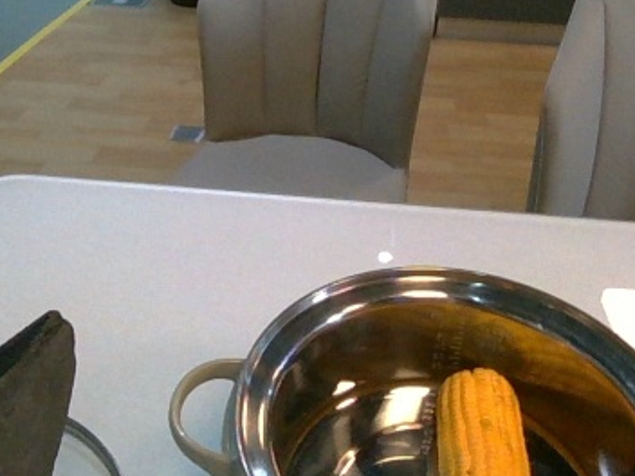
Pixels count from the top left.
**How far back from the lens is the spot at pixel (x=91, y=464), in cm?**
50.7 cm

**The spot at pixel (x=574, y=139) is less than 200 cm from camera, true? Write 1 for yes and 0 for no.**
1

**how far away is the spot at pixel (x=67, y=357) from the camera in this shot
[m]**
0.099 m

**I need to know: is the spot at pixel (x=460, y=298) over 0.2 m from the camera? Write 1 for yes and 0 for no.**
1

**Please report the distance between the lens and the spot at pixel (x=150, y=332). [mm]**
635 mm

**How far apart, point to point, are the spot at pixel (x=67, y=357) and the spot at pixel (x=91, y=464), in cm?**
44.8 cm

